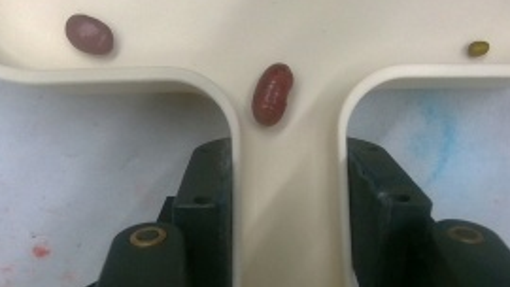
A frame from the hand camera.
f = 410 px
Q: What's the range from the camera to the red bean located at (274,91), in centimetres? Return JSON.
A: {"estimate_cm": 9.6}
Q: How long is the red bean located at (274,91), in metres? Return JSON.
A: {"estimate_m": 0.015}
